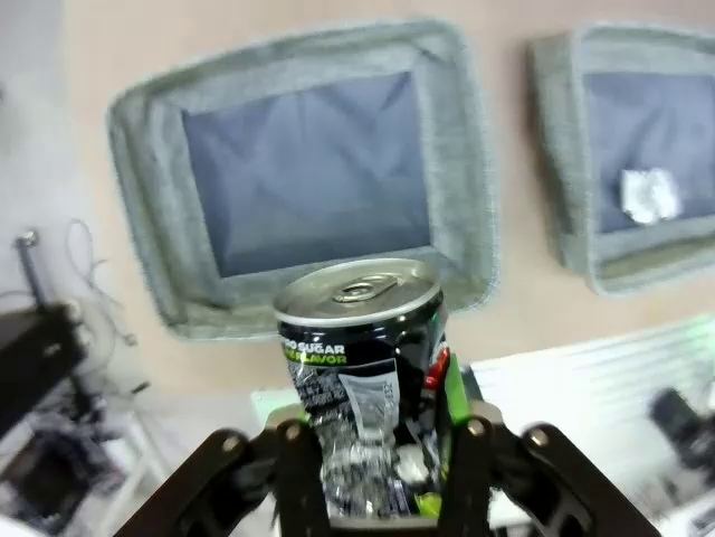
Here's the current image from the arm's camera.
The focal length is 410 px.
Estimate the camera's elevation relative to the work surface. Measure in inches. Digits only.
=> 14.1
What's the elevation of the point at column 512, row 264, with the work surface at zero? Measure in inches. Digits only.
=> 0.0
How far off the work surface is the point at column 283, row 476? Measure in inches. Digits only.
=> 11.4
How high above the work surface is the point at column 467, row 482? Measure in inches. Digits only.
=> 11.5
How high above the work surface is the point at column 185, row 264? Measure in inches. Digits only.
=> 0.7
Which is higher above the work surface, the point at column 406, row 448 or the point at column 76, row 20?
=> point at column 406, row 448
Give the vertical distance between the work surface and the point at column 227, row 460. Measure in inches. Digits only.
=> 11.2
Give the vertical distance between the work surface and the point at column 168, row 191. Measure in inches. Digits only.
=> 0.6
